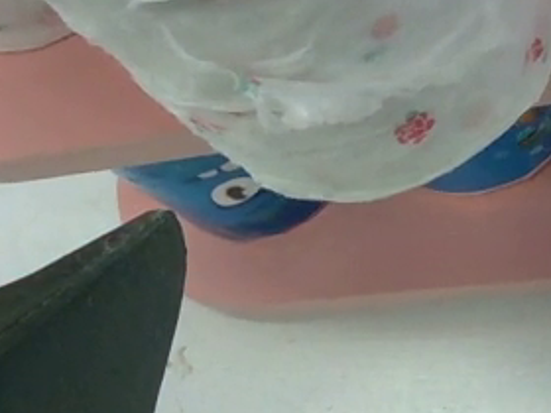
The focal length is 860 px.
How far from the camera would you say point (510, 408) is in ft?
1.21

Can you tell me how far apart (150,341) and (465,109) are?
0.09 m

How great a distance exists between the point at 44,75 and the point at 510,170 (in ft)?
0.63

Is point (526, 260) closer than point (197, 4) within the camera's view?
No

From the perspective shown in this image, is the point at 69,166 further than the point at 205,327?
No

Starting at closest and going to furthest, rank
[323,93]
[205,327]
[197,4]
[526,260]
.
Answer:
[197,4], [323,93], [526,260], [205,327]

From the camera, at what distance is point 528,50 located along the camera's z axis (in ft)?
0.62

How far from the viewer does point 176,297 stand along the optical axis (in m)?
0.15

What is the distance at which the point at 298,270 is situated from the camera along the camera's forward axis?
16.16 inches

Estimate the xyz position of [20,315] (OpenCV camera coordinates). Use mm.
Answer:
(-28, 12, 104)

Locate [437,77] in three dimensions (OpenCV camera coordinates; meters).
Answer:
(0.033, -0.026, 0.172)

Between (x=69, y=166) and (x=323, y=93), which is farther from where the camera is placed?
(x=69, y=166)

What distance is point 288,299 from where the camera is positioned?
408mm

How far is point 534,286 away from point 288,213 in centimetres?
11.8

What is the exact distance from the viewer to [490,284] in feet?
1.20

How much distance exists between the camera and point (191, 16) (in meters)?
0.14

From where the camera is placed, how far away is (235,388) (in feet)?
1.43

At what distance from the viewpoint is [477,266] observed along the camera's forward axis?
1.214 feet

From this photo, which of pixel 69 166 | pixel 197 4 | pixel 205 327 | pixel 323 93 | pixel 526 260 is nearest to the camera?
pixel 197 4

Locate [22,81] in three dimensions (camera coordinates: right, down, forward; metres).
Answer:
(-0.079, -0.040, 0.288)

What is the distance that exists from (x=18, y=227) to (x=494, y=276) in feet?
0.99

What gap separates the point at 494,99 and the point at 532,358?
213 mm
